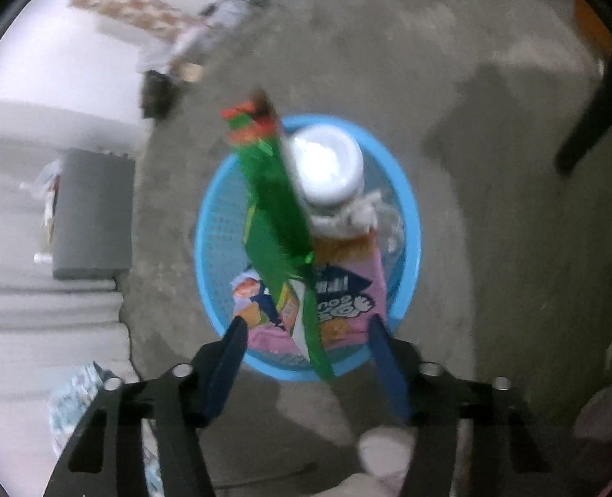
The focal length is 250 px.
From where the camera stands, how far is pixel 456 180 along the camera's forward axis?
1.108ft

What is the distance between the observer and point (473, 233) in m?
0.323

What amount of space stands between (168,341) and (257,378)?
0.451 meters

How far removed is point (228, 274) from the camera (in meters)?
0.333

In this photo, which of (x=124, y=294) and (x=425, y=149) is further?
(x=124, y=294)

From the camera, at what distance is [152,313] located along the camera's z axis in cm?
83.5

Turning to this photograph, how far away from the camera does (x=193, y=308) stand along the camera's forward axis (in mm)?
671

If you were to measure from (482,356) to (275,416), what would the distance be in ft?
1.502

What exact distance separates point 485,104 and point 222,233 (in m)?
0.486

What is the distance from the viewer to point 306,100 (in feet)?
1.610

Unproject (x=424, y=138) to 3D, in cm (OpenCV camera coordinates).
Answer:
(19.7, -18.7, 36.4)

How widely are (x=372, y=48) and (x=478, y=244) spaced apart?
1.492 ft

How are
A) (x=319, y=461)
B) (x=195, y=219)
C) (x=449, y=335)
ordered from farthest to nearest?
1. (x=195, y=219)
2. (x=319, y=461)
3. (x=449, y=335)

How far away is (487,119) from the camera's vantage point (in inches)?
11.89

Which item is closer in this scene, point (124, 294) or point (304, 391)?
point (304, 391)

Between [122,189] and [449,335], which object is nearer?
[449,335]

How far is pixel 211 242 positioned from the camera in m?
0.333

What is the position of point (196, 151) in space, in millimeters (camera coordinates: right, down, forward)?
(-341, -305, 700)

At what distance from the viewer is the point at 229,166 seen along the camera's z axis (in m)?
0.307

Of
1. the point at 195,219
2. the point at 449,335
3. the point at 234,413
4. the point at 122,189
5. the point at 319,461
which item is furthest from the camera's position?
the point at 122,189

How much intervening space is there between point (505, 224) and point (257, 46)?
81.4cm

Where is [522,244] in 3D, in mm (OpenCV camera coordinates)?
(326, -11, 278)

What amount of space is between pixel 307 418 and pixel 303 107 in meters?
0.673
